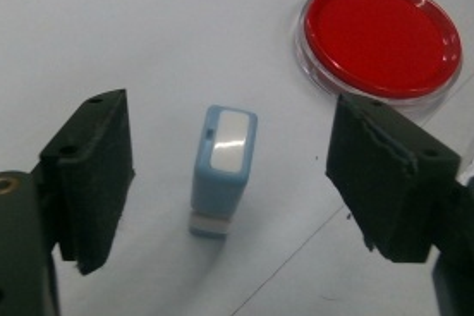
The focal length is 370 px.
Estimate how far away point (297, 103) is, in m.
0.175
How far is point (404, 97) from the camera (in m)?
0.164
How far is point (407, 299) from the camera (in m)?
0.139
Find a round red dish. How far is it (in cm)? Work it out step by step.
Pixel: (382, 35)
Opposite edges: (310, 1), (454, 74)
Apparent size = √((454 - 310)² + (74 - 1)²) = 161 px
Actual size ≈ 7.5 cm
Distance = focal length × actual size / apparent size = 370 × 7.5 / 161 = 17.2 cm
